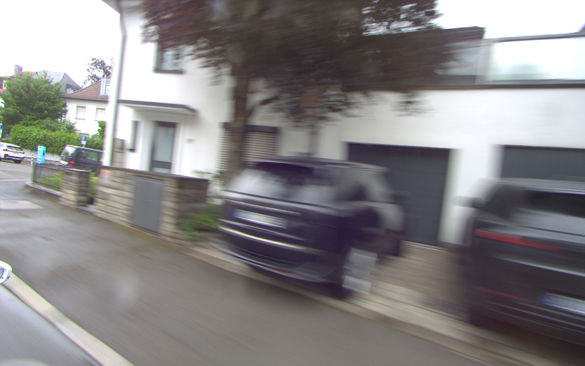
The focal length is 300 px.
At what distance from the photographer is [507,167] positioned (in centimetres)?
709

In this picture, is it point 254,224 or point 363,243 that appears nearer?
point 254,224

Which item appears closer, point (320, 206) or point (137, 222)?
point (320, 206)

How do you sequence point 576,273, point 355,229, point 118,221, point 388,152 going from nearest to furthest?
1. point 576,273
2. point 355,229
3. point 118,221
4. point 388,152

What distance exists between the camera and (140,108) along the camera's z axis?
943cm

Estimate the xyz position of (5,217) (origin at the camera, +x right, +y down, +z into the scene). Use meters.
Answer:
(-6.37, 0.54, 6.63)

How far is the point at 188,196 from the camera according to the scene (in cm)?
607

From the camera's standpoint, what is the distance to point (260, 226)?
11.5 ft

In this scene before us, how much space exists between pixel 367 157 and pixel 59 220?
7871mm

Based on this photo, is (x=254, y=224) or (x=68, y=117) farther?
(x=68, y=117)

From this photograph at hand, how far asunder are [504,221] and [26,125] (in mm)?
42421

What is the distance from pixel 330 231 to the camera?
11.1 ft

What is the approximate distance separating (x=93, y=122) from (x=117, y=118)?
30648 millimetres

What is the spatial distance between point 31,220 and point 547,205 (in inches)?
361

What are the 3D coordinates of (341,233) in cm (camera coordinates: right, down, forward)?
(56, 48, 360)

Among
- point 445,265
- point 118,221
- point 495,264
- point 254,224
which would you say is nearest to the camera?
point 495,264

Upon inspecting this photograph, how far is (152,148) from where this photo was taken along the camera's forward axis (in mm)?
10169

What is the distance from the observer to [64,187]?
8481mm

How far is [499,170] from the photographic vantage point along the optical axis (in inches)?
281

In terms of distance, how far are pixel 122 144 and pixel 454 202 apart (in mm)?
10363

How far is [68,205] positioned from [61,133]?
30510 millimetres

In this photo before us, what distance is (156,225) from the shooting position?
6075mm

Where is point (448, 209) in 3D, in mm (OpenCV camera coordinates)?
(3985, 443, 7738)
